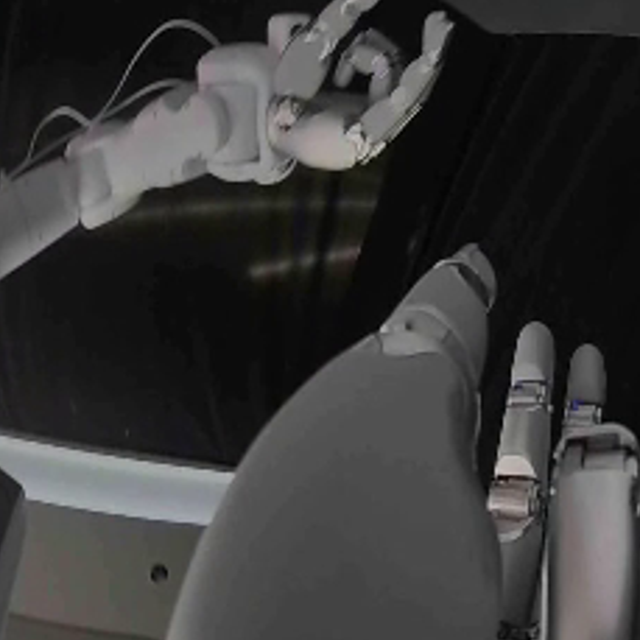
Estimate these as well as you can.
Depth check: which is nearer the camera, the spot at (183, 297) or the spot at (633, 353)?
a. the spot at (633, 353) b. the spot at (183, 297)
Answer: a. the spot at (633, 353)
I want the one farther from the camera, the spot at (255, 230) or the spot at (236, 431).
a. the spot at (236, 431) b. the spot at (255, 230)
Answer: a. the spot at (236, 431)
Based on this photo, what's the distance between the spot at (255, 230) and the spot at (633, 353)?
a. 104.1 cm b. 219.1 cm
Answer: a. 104.1 cm
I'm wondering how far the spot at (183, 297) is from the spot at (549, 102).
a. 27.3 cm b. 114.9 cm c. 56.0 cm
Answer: b. 114.9 cm
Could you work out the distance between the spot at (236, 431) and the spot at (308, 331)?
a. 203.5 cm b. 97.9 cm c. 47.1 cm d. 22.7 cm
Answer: c. 47.1 cm
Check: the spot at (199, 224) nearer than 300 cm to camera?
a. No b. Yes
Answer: b. Yes
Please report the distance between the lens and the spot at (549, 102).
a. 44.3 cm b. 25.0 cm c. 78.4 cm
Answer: c. 78.4 cm
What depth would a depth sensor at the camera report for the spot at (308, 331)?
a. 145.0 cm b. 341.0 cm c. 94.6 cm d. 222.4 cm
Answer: a. 145.0 cm
